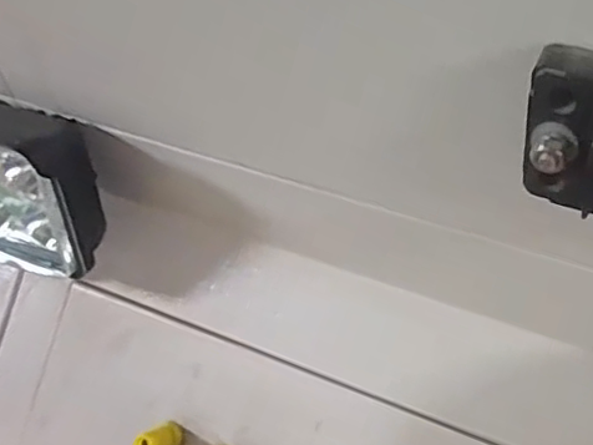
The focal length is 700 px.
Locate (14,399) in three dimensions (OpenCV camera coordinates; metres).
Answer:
(-0.147, 0.095, 0.419)

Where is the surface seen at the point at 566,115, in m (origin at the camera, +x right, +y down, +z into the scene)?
(0.077, -0.030, 0.187)

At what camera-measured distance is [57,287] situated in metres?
0.405

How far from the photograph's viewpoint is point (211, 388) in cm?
35.6

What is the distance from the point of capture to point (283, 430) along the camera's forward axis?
337mm

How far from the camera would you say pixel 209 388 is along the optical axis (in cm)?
35.6

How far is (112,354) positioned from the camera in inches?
15.18

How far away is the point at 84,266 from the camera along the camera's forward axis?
35.7 cm

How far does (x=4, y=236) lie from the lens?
38.1cm

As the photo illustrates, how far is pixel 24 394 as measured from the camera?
0.416 m

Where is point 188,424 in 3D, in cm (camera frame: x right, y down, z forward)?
(-4.9, 9.8, 36.2)

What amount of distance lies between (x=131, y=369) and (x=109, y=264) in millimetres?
55

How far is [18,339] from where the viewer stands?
41.9cm

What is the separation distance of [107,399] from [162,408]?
0.036 metres

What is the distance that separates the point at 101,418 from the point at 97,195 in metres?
0.116

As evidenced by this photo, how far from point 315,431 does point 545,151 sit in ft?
0.630
